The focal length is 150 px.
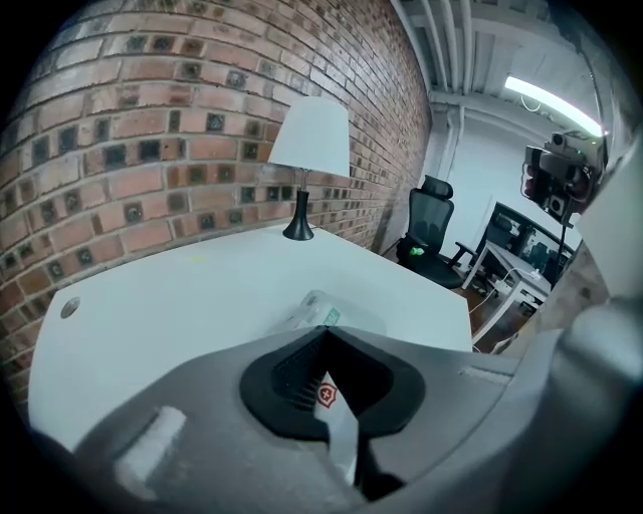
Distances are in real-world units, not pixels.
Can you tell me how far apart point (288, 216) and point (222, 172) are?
0.873ft

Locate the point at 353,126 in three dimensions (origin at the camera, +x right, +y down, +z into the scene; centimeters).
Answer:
(13.7, -57.6, 55.8)

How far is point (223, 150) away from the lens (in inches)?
10.87

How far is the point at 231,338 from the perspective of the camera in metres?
0.161

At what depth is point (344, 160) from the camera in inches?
13.63

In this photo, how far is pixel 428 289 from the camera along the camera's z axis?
319 mm

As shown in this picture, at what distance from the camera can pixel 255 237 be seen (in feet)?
1.323

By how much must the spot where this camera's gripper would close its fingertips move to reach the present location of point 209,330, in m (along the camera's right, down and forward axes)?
(-0.157, 0.048, 0.050)

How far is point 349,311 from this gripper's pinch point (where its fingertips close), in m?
0.134

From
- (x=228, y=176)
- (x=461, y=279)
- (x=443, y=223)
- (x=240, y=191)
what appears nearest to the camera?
(x=228, y=176)

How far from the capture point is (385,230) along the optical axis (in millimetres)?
1653

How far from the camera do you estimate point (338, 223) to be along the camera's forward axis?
2.669 ft

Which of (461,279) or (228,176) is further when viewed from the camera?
(461,279)

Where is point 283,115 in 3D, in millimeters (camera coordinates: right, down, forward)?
(-111, -398, 337)

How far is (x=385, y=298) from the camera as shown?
0.275 m

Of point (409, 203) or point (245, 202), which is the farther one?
point (409, 203)

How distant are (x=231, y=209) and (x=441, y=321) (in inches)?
21.67

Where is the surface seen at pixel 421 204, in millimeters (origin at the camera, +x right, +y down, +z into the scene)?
(860, -439, 1151)

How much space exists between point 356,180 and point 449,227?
235.6cm

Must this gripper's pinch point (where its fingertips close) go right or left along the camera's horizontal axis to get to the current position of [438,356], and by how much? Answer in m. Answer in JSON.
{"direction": "right", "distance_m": 0.055}

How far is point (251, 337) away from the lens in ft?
0.556

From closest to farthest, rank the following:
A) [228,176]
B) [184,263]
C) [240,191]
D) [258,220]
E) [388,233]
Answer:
[184,263] → [228,176] → [240,191] → [258,220] → [388,233]

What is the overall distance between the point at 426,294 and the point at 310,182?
20.44 inches

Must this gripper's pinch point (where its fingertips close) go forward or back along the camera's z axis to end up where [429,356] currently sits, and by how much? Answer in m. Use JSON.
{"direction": "back", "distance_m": 0.047}

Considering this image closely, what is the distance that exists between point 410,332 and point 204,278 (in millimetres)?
368

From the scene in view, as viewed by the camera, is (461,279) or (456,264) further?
(456,264)

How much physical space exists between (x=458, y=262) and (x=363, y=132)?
2811 millimetres
